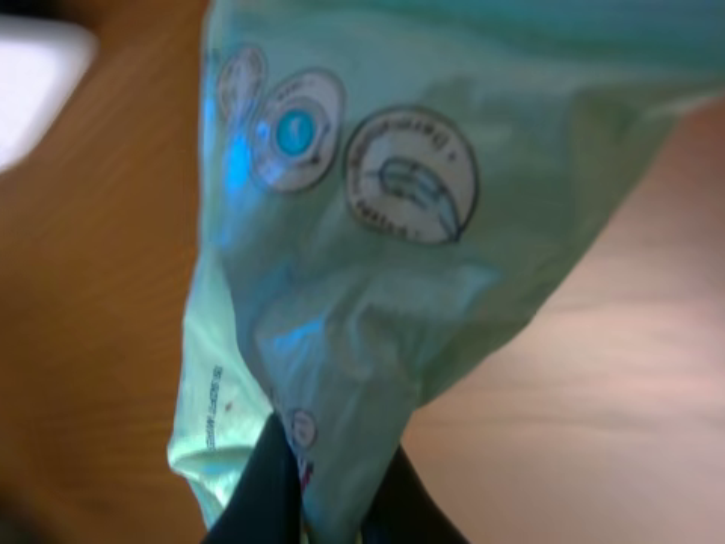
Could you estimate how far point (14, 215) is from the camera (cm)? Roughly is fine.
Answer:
Approximately 22 cm.
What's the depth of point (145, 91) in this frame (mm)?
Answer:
The camera is 166 mm from point (145, 91).
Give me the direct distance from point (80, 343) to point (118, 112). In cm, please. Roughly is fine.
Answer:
Best guess: 14 cm.
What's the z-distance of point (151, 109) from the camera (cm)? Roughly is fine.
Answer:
Approximately 17 cm.
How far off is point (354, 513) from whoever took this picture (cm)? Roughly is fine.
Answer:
Approximately 6 cm.
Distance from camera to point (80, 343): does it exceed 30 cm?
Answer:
No.
